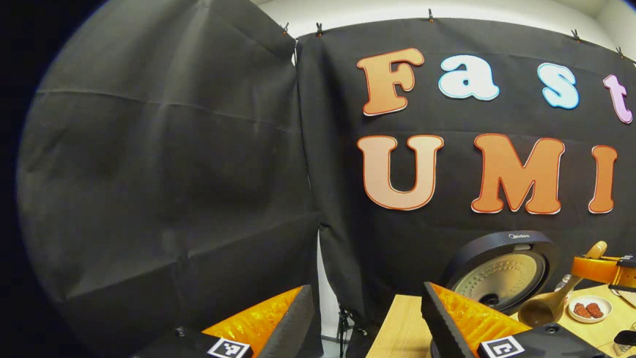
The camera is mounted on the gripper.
Operator: Estimate the camera's range to the surface at [346, 246]. (in inches) Number only.
Robot: 40.5
Operator: Estimate how far from the lens the surface at [280, 204] is. (in inches) Number only.
Robot: 32.6
Operator: What is the distance between the camera and the surface at [344, 244], in inches? Number only.
Robot: 40.5
Operator: Farther one, the surface at [400, 267] or the surface at [334, 240]?
Robot: surface at [334, 240]
Operator: Which sits further from the lens, the surface at [333, 179] or the surface at [461, 227]?
Robot: surface at [333, 179]
Operator: Please determine how far apart the surface at [346, 246] and the surface at [334, 240] are. (in inches) Number only.
Robot: 2.6
